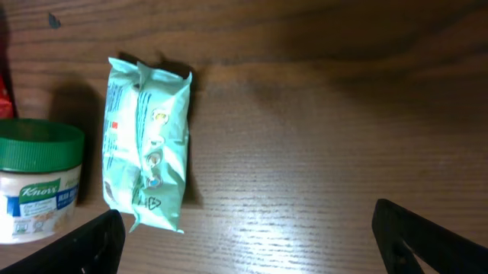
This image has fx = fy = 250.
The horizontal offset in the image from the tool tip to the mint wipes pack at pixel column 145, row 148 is 2.8 inches to the left.
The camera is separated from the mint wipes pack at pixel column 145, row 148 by 7.0 inches.
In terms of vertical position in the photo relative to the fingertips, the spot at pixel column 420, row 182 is further up.
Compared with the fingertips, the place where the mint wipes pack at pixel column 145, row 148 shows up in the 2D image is higher.
